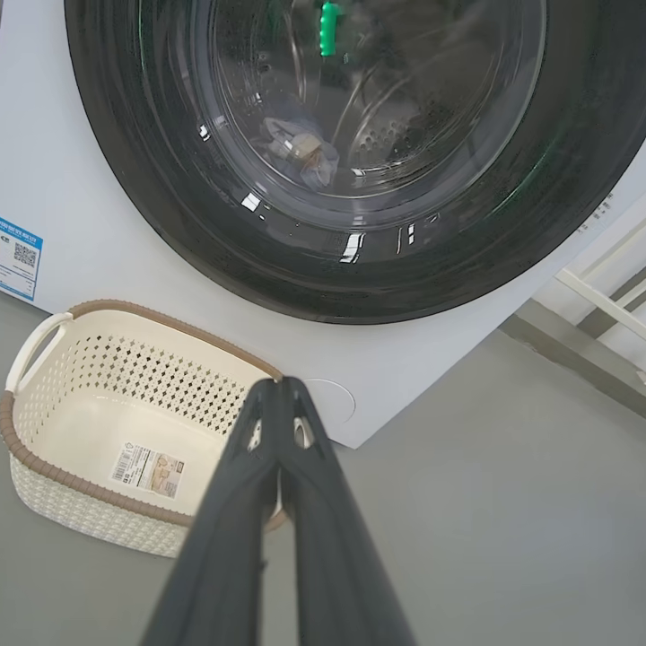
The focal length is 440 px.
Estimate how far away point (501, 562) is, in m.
0.67
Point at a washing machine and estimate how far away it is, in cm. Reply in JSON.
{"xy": [405, 126], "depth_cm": 40.9}
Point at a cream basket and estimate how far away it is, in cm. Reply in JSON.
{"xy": [122, 405], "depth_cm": 54.2}
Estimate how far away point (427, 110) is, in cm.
39.5
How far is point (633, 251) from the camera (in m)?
1.28
